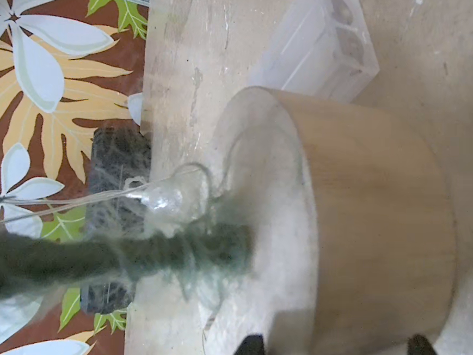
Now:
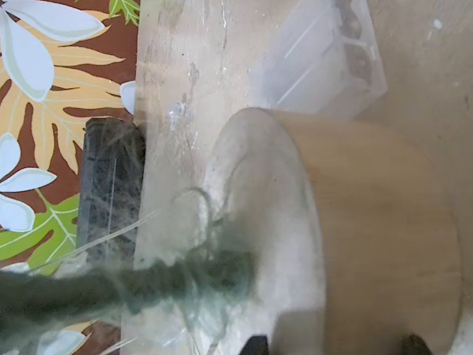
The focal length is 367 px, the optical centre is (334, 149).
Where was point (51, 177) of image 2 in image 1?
[59, 186]
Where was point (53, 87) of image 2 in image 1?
[63, 99]
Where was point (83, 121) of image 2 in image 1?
[91, 132]
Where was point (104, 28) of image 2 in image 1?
[113, 42]
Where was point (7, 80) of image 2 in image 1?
[19, 92]
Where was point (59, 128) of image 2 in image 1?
[68, 139]
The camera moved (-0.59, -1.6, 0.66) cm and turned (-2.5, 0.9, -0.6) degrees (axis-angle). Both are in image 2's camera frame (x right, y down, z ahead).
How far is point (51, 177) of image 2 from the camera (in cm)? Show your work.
Match in image 1: (59, 186)
Lens distortion: small
With the camera's turn undone = (59, 186) rotated by (2.5, -0.9, 0.6) degrees = (51, 167)
Disparity in y = 167 - 177 = -10 px
Pixels from centre = 167 - 149 = 18 px
Depth = (focal length * move down - pixels from centre * move ahead) / disparity = (367 * (-1.6) - 18 * 0.66) / (-10) = (-587.2 - 11.88) / (-10) = -599.08 / (-10) = 59.9 cm
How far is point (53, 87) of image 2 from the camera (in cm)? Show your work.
Match in image 1: (63, 99)
Lens distortion: small
With the camera's turn undone = (63, 99) rotated by (2.5, -0.9, 0.6) degrees = (53, 79)
Disparity in y = 79 - 87 = -8 px, too small to triangulate
Depth by eye ≈ 61.1 cm
